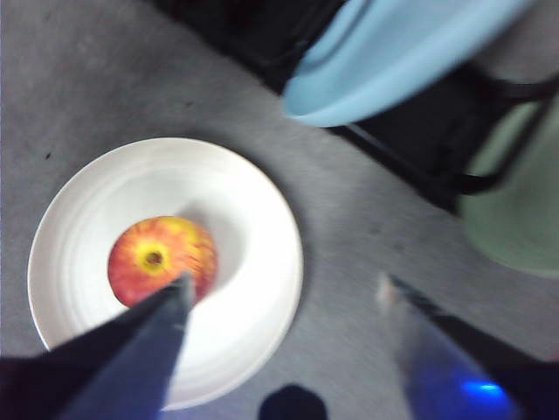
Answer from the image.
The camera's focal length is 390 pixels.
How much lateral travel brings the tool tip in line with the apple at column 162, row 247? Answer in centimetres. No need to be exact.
8 centimetres to the left.
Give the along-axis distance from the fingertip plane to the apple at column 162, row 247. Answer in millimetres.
About 109 millimetres.
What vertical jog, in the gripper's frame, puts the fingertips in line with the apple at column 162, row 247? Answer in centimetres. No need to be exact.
4 centimetres down.
